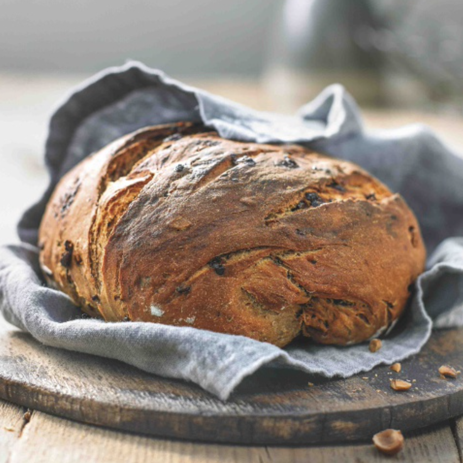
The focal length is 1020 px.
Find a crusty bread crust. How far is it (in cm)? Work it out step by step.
Location: (231, 239)
Edges: (44, 217), (423, 261)
Apparent span = √((423 - 44)² + (261 - 217)²) = 382 px
Real span ≈ 20.8 cm
Distance = focal length × real span / apparent span = 1020 × 20.8 / 382 = 55.5 cm
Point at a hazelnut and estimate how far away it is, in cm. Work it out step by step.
Location: (389, 441)
Edges: (373, 440), (403, 442)
Apparent span = √((403 - 373)² + (442 - 440)²) = 30 px
Real span ≈ 1.4 cm
Distance = focal length × real span / apparent span = 1020 × 1.4 / 30 = 47.6 cm
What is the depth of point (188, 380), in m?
0.511
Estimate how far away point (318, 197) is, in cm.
56.8
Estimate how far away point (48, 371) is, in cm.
53.0
